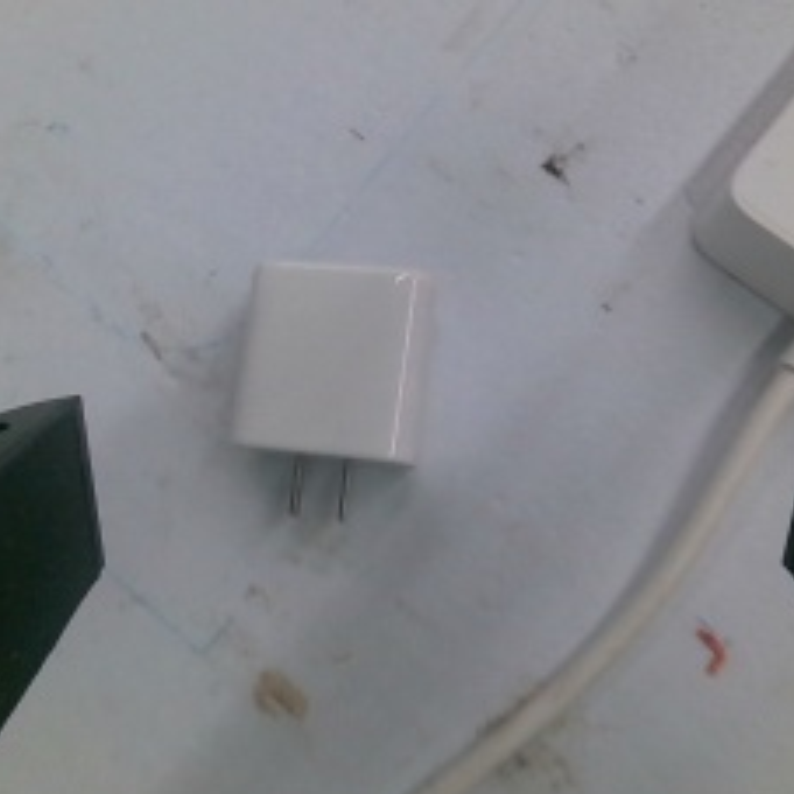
Before the grasp: does the small white plug adapter fit within a 7.7 centimetres grip aperture?
[1] Yes
[2] No
1
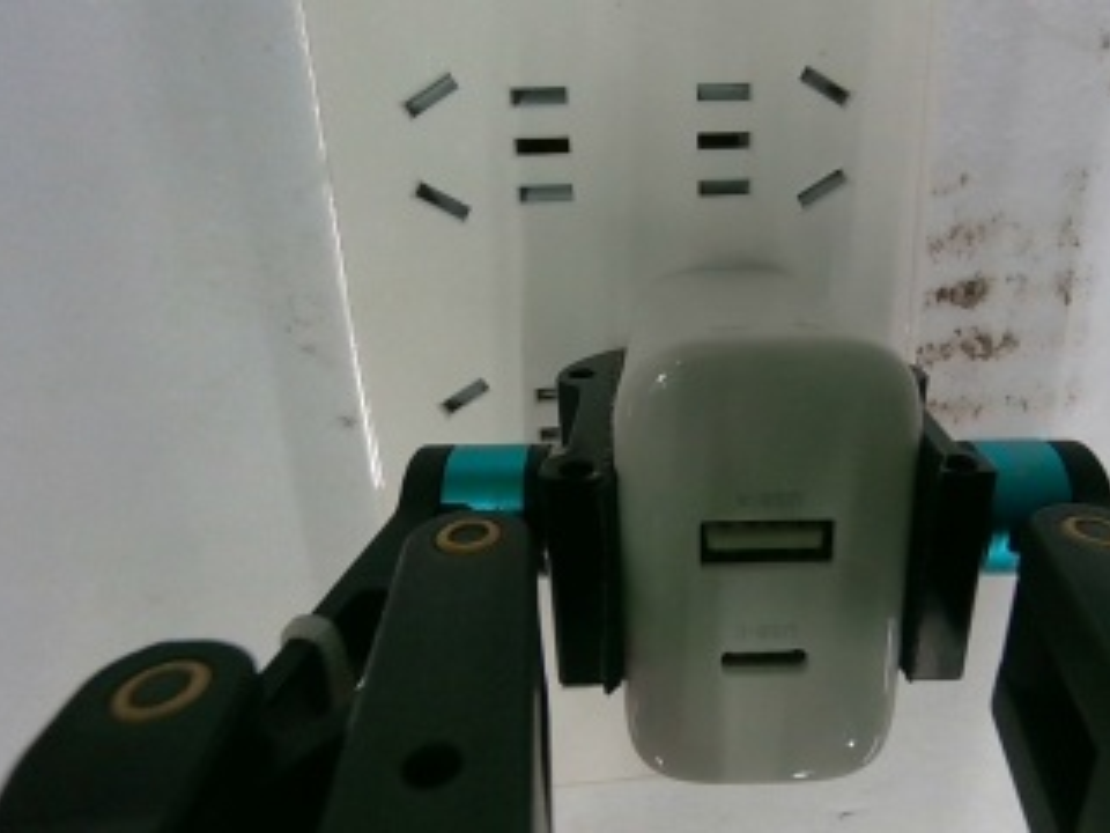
Before the grasp: does the white charger fit within a 6 centimetres grip aperture?
[1] Yes
[2] No
1
